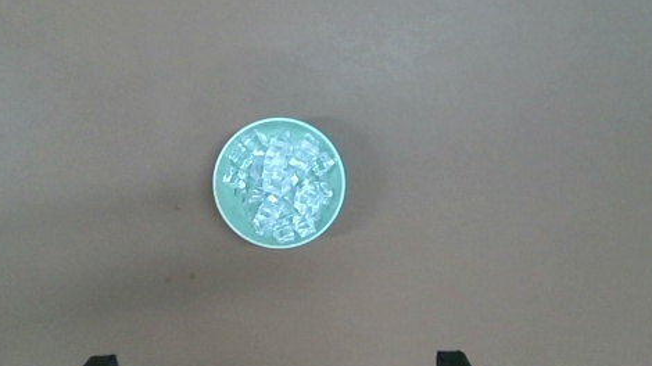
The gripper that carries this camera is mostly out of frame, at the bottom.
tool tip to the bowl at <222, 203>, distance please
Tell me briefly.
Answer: The bowl at <222, 203> lies roughly 40.4cm from the fingertips.
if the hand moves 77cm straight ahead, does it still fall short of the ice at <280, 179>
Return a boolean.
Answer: false
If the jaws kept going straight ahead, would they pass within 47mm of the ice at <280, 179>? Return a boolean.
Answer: true
